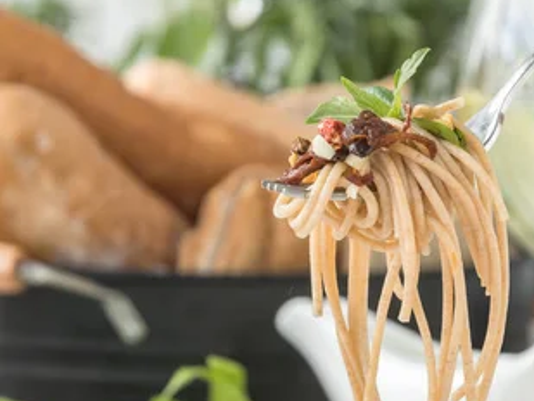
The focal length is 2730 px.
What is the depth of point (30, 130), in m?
1.519
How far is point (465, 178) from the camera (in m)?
1.097
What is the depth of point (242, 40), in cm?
203.2
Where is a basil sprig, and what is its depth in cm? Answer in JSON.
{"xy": [386, 102], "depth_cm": 107.3}
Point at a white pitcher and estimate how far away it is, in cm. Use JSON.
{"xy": [507, 398], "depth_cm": 133.9}
